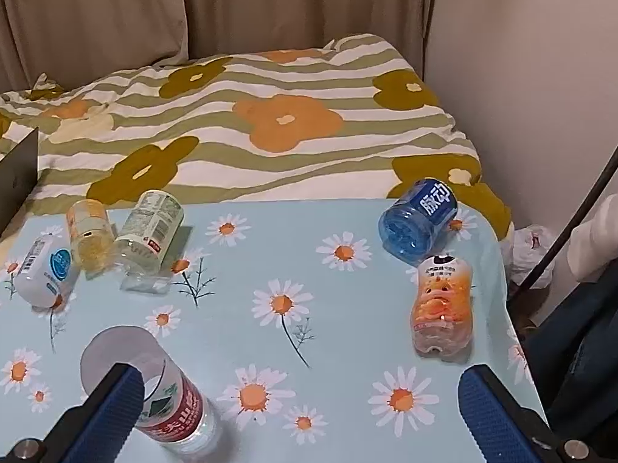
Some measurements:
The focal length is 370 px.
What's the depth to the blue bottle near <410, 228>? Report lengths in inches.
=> 14.9 inches
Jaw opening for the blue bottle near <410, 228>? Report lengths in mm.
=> 59 millimetres
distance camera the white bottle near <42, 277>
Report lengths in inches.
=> 14.2 inches
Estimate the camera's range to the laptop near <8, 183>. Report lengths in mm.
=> 750 millimetres
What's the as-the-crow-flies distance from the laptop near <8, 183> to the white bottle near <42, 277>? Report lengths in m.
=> 0.644 metres
